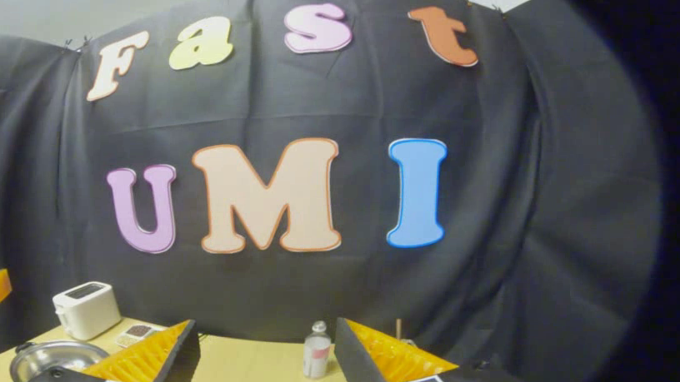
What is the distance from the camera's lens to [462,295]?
2.298 ft

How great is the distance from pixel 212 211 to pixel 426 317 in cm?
71.1

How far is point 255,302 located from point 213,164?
1.493 ft

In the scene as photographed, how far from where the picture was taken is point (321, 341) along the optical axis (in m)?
0.51

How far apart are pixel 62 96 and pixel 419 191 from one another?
1.36 meters

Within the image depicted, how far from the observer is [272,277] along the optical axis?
2.181 feet

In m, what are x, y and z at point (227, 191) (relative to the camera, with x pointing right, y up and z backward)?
(-0.288, 0.000, -0.641)

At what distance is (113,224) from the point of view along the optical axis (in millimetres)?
608

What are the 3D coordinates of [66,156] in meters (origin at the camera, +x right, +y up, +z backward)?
(-0.940, 0.175, -0.564)

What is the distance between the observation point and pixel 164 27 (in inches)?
24.19

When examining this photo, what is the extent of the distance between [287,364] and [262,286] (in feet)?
0.86

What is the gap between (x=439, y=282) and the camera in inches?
27.05

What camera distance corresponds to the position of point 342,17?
622mm

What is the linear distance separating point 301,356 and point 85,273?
82.6 centimetres

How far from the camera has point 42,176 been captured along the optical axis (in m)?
0.52

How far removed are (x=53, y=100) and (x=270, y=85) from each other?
0.94m

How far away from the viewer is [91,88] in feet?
1.92

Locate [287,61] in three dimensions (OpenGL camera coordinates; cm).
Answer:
(-11.3, 39.6, -63.0)
